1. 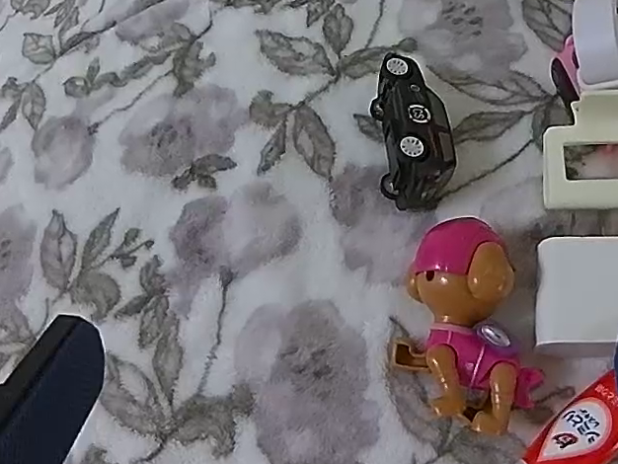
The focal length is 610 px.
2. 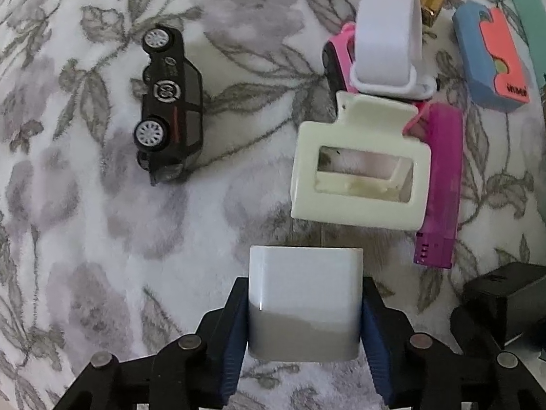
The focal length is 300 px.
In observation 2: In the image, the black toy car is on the left.
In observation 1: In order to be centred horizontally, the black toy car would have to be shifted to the left.
